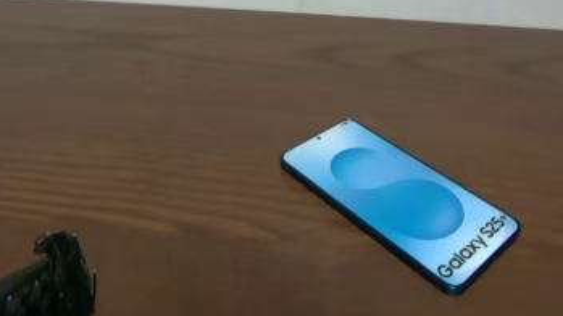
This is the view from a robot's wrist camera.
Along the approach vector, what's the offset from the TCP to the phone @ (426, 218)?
Approximately 19.7 centimeters.
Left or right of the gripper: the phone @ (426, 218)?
Right.
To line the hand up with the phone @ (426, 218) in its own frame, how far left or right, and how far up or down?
5.7 centimeters to the right, 14.0 centimeters down.
